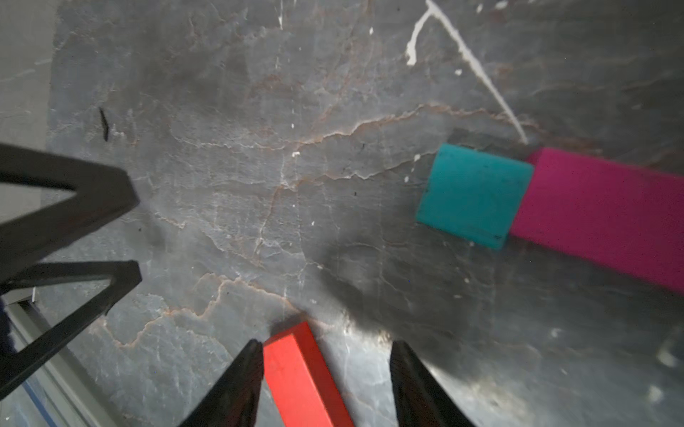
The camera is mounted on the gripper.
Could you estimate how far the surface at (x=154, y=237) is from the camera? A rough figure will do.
19 centimeters
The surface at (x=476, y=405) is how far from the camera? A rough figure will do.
10 centimeters
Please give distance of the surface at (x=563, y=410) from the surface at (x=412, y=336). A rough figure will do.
6 centimeters
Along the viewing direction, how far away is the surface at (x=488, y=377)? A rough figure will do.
10 centimeters
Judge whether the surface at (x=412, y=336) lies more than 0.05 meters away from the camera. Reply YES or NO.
YES
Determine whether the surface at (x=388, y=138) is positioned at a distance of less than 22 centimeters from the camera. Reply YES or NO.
YES
